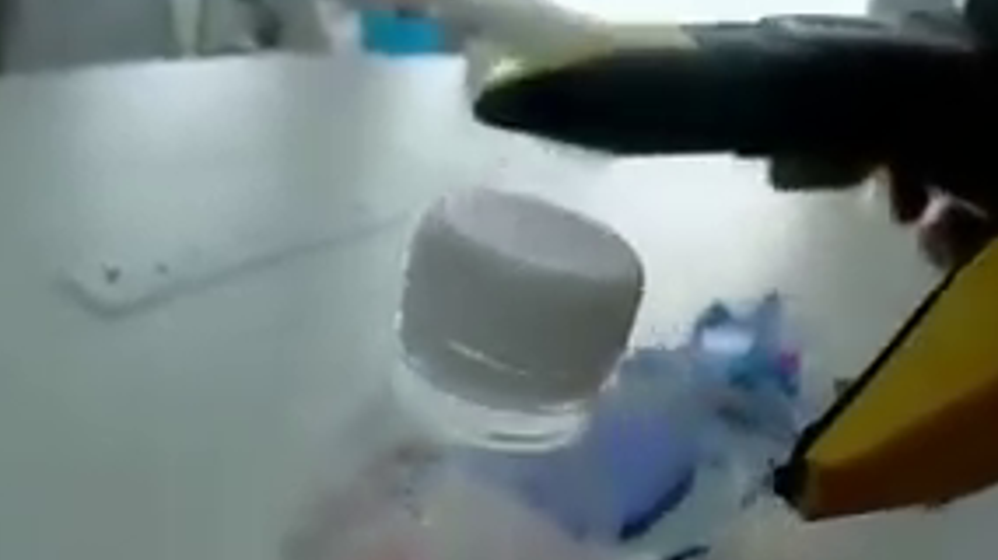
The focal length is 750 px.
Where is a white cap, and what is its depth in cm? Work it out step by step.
Location: (516, 309)
Edge pixels: (407, 275), (627, 330)
Apparent span = √((627 − 407)² + (330 − 275)²) = 227 px
Real span ≈ 3.0 cm
Distance = focal length × real span ÷ apparent span = 750 × 3.0 ÷ 227 = 9.9 cm
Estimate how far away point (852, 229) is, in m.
1.035
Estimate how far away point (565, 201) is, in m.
0.760
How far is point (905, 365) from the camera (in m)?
0.075
